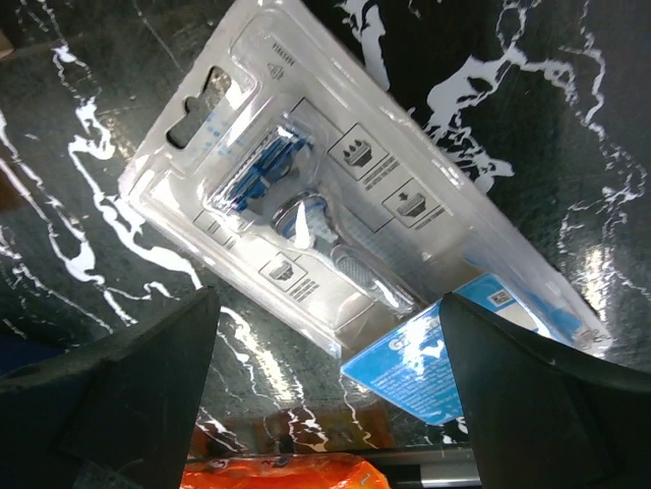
Projected onto the approach axis, the distance from the fingertips to the blister pack located at (x=279, y=167) comes to 2.9 centimeters.
Seen from the wrist camera, the blister pack located at (x=279, y=167) is offset from the fingertips by 1.5 centimeters to the left.
